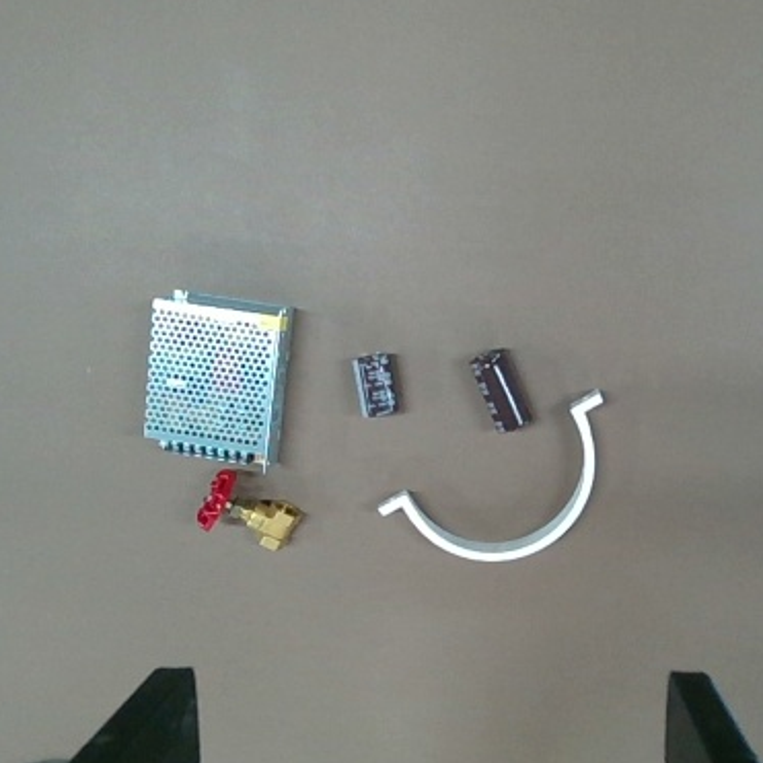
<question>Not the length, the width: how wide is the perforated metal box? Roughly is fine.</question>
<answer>0.10m</answer>
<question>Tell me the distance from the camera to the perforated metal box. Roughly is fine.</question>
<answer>0.61m</answer>
